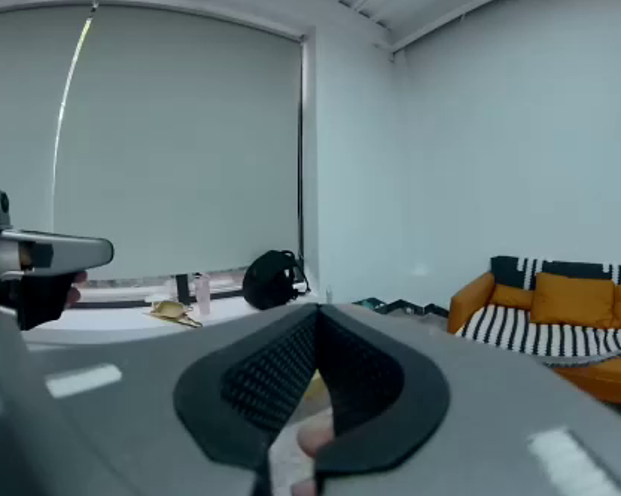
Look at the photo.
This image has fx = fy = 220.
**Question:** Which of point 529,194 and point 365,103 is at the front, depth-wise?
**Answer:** Pretty sure it's point 529,194.

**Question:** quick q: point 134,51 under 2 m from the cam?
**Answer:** yes

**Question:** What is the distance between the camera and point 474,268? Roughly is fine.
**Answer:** That's 1.6 m.

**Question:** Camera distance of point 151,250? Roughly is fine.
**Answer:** Approximately 1.3 m.

